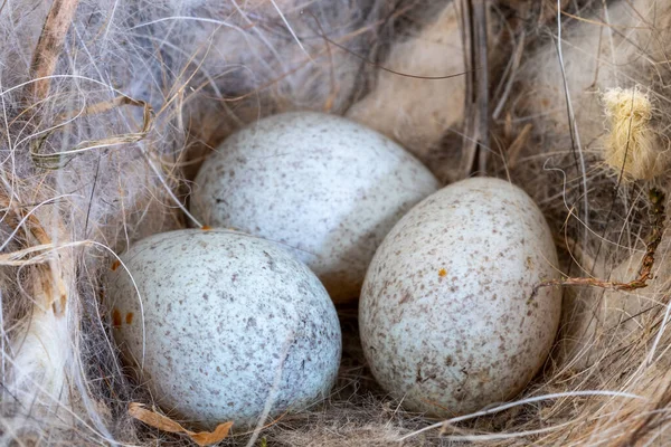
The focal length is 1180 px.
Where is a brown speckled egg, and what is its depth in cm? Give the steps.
Position in the image: (313, 190)
Opposite edges: (199, 172), (432, 192)
Apparent size = √((432 - 199)² + (192 - 172)²) = 234 px
Actual size ≈ 2.1 cm
Depth = focal length · actual size / apparent size = 1180 · 2.1 / 234 = 10.6 cm
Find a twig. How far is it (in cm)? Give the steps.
Position in the image: (644, 262)
Opposite edges: (529, 300), (665, 217)
Apparent size = √((665 - 529)² + (300 - 217)²) = 159 px
Actual size ≈ 1.2 cm
Depth = focal length · actual size / apparent size = 1180 · 1.2 / 159 = 8.9 cm
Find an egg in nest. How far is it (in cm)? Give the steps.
Position in the image: (462, 298)
Opposite edges: (419, 410), (504, 182)
Apparent size = √((504 - 419)² + (410 - 182)²) = 243 px
Actual size ≈ 1.9 cm
Depth = focal length · actual size / apparent size = 1180 · 1.9 / 243 = 9.2 cm
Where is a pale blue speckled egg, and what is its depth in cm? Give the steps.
Position in the image: (223, 325)
Opposite edges: (109, 281), (337, 370)
Apparent size = √((337 - 109)² + (370 - 281)²) = 245 px
Actual size ≈ 1.9 cm
Depth = focal length · actual size / apparent size = 1180 · 1.9 / 245 = 9.2 cm
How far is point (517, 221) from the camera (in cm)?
9.6
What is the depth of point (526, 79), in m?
0.112
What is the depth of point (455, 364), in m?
0.092
